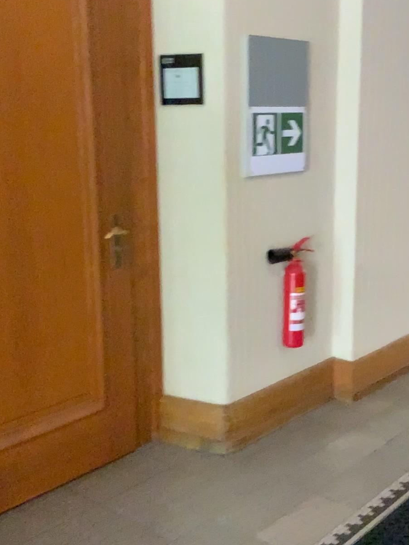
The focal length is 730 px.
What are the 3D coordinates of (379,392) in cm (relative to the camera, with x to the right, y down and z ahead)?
(94, 65, 391)

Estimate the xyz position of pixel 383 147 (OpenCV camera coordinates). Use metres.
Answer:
(0.96, -0.67, 3.84)

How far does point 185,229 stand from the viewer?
10.3ft

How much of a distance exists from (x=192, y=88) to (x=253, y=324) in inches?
43.4

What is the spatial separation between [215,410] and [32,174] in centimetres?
131

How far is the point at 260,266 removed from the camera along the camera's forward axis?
336 centimetres

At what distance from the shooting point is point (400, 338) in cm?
427

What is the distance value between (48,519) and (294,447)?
44.4 inches

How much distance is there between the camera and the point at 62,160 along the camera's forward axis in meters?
2.86

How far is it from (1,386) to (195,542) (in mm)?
918

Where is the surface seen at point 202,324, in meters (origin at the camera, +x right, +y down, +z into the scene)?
(-0.01, 0.23, 3.23)

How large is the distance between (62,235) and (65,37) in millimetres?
761

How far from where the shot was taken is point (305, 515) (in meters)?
2.76

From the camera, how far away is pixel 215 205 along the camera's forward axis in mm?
3101

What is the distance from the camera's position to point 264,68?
10.5 feet

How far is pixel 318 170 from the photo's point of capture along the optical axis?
11.6ft

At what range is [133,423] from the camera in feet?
11.1
